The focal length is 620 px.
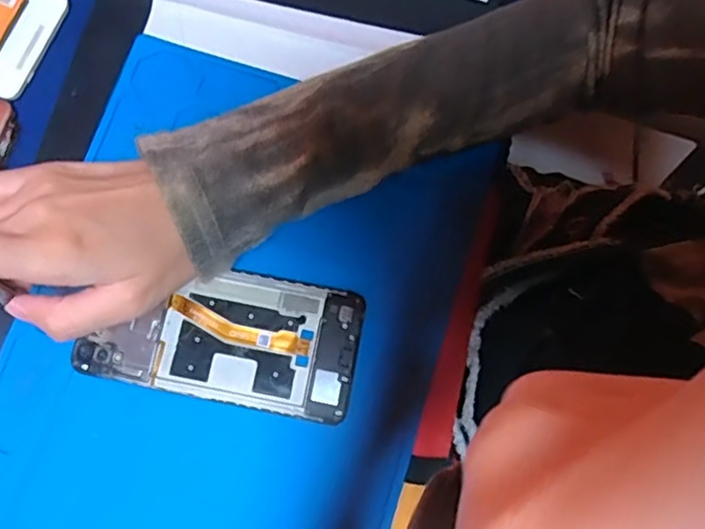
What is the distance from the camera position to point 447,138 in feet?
1.089

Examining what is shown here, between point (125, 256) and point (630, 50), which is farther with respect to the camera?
point (630, 50)

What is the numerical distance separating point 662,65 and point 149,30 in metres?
0.289

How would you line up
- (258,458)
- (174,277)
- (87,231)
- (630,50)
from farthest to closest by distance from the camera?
(258,458) → (630,50) → (174,277) → (87,231)

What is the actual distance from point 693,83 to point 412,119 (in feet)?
0.436

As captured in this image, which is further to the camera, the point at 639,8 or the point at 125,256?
the point at 639,8

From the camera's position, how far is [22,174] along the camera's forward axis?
0.272m

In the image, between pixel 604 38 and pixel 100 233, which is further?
pixel 604 38

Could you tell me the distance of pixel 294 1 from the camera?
15.32 inches

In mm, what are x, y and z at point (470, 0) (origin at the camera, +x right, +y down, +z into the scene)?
(74, -166, 394)

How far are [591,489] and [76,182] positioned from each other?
0.259m

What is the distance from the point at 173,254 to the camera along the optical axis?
0.919 feet

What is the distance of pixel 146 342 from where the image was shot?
332mm

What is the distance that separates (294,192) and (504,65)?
12.7 centimetres

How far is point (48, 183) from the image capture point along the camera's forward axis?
263 millimetres

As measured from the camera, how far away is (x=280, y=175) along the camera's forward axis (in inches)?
11.71

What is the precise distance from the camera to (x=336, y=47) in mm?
381

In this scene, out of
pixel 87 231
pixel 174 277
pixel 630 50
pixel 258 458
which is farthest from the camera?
pixel 258 458

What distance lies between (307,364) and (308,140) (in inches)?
4.72

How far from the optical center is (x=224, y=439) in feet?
1.154

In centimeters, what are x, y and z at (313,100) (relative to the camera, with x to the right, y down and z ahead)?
(-2.0, -8.3, 31.4)

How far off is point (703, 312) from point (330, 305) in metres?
0.228

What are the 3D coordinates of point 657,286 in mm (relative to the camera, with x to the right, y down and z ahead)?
(199, 14, 419)
